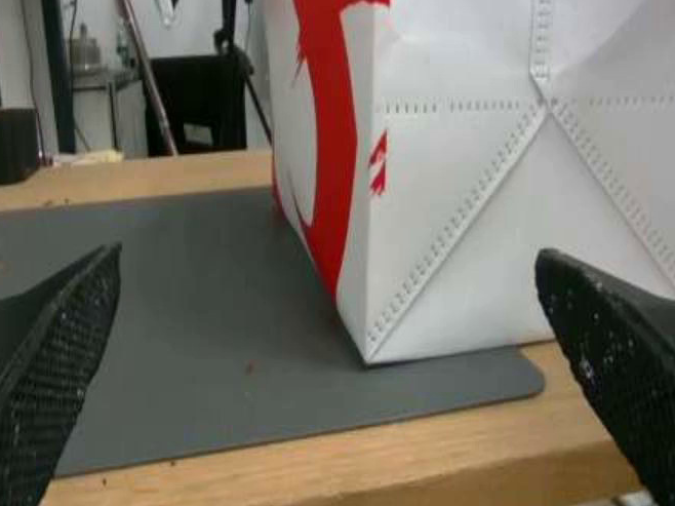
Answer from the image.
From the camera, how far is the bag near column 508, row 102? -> 23.4 centimetres
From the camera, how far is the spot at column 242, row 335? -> 28.1 centimetres
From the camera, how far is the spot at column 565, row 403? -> 22.5 centimetres
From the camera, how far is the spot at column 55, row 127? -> 124.0 centimetres
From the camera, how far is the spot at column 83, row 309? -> 9.9 centimetres
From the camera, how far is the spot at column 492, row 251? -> 24.8 centimetres
